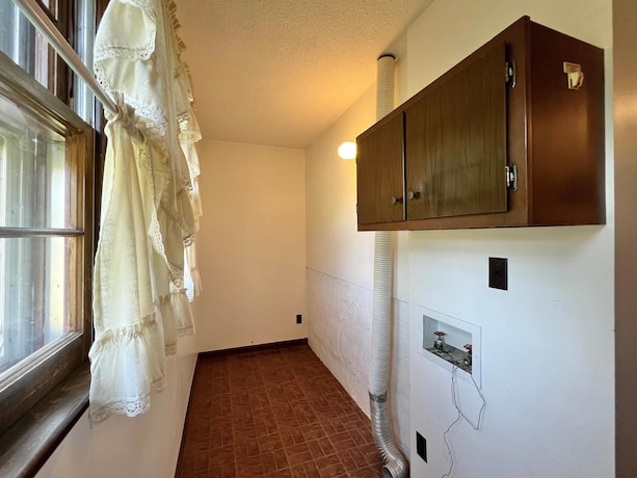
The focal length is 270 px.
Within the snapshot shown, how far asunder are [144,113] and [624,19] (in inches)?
50.2

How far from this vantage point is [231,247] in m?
3.13

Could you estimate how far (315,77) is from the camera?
1795 mm

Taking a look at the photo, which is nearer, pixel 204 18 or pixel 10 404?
pixel 10 404

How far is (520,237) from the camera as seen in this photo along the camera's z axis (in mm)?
919

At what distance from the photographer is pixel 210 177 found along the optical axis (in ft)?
9.90

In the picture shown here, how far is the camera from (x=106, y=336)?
2.09 feet

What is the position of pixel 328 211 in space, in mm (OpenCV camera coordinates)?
(101, -275, 2651)

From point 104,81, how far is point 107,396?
75 cm

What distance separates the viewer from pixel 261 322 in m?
3.24

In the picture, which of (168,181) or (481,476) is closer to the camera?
(168,181)

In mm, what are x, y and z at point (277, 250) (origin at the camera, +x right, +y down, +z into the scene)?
(-506, 147, 3311)

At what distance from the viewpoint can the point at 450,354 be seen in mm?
1226

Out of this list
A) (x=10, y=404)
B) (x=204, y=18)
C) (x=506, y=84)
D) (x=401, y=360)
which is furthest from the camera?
(x=401, y=360)

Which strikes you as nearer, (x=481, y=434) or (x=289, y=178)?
(x=481, y=434)

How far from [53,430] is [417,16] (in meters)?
1.96

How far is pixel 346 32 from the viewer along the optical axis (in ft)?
4.57

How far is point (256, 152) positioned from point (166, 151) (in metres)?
2.50

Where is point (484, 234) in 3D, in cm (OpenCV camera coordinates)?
(64, -2, 104)

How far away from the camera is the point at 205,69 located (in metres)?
1.69

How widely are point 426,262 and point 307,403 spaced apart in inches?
65.0

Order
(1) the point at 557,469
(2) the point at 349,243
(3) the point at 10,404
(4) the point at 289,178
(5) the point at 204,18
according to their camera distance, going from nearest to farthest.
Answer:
(3) the point at 10,404, (1) the point at 557,469, (5) the point at 204,18, (2) the point at 349,243, (4) the point at 289,178

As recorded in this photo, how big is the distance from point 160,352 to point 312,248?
8.08ft
